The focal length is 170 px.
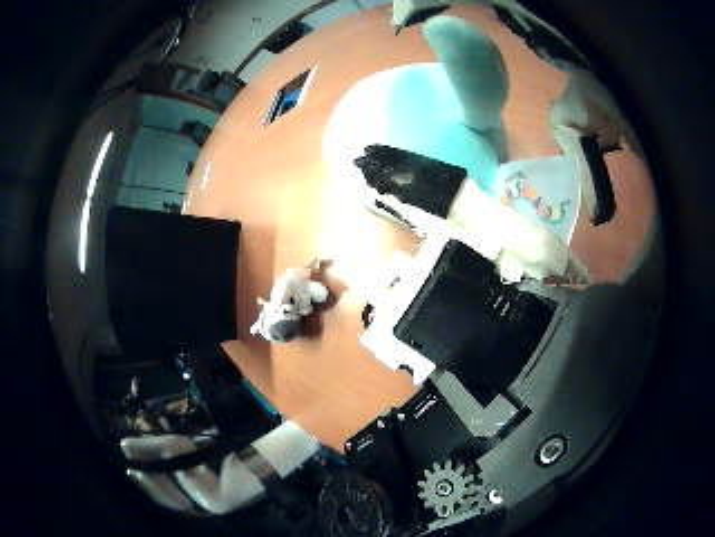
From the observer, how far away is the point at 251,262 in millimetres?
284

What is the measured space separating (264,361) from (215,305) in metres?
0.157

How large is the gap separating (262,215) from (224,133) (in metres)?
0.895

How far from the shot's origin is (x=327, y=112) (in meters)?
0.200

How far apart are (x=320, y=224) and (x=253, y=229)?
173mm

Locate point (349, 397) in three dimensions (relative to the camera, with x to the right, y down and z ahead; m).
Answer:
(-0.003, 0.158, 0.168)

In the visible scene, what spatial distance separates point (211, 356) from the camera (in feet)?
3.421

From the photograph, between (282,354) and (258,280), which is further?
(258,280)

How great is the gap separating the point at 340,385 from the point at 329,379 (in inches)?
0.67

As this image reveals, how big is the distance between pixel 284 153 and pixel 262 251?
0.176 m

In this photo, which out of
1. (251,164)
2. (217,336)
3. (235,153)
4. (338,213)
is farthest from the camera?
(235,153)

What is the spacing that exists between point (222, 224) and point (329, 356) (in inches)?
12.53

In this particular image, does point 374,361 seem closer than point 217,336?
Yes

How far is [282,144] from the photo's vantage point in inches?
10.03

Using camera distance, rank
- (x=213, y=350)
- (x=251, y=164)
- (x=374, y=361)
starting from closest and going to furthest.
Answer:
(x=374, y=361) → (x=251, y=164) → (x=213, y=350)

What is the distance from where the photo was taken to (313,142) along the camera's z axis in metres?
0.210

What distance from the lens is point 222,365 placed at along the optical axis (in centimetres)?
98.0

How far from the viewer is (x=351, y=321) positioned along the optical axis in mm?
170

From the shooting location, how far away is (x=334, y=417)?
180mm

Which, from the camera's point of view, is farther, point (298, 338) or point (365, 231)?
point (298, 338)

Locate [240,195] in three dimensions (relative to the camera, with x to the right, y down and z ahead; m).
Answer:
(-0.264, -0.162, 0.334)

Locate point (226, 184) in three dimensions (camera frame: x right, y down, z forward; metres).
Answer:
(-0.381, -0.243, 0.406)

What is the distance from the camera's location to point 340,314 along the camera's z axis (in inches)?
6.98
